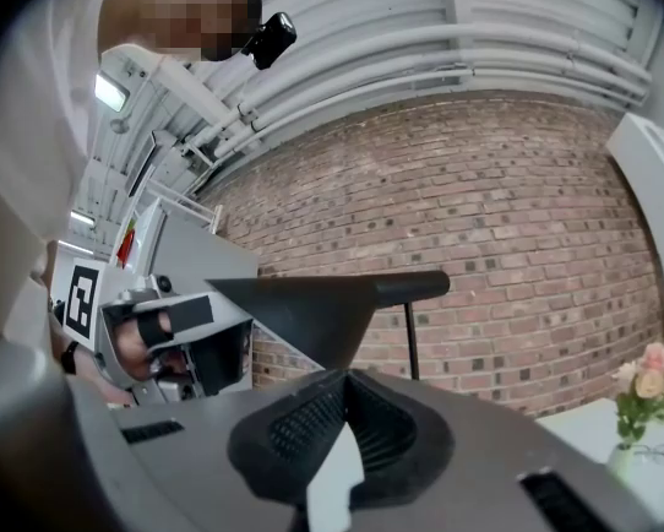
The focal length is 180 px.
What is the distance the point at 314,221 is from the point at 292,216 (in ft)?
0.552

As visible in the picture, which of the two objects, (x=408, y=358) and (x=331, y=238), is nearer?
(x=408, y=358)

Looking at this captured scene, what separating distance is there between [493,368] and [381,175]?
3.097 ft

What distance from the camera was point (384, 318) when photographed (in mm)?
664

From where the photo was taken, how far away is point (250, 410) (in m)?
0.054

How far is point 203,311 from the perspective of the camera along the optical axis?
114 millimetres

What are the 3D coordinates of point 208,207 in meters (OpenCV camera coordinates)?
(-1.233, -0.583, 1.659)

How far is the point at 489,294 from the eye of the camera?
1.686 feet

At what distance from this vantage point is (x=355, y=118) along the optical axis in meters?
1.095

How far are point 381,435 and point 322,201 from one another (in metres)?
0.997

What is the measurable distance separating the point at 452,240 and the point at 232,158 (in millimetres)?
2103

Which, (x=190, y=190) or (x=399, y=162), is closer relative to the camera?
(x=399, y=162)

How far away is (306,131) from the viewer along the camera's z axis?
1285 mm

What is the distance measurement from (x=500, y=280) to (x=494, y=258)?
0.085 meters

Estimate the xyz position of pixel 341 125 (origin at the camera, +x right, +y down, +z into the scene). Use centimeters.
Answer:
(4.7, -98.4, 113.0)

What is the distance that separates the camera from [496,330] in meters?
0.470

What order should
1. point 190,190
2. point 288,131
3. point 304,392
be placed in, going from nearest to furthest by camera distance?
1. point 304,392
2. point 288,131
3. point 190,190

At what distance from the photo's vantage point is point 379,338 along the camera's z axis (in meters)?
0.650

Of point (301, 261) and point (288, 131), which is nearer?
point (301, 261)

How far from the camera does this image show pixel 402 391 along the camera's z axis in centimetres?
7.2

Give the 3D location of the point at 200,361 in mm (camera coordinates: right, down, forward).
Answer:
(-120, 84, 138)

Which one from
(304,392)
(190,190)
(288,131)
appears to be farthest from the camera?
(190,190)

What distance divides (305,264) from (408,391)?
843 millimetres
